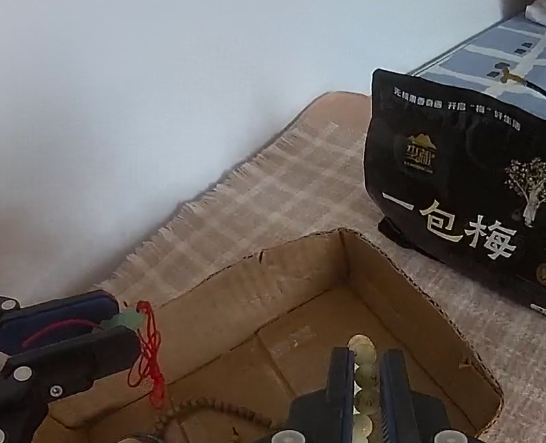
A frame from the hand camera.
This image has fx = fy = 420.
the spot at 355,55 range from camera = 56.2 cm
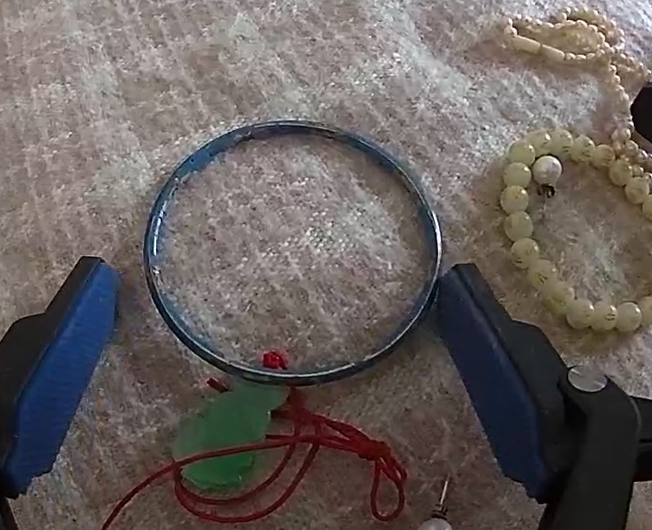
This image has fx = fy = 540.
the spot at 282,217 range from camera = 13.2 cm
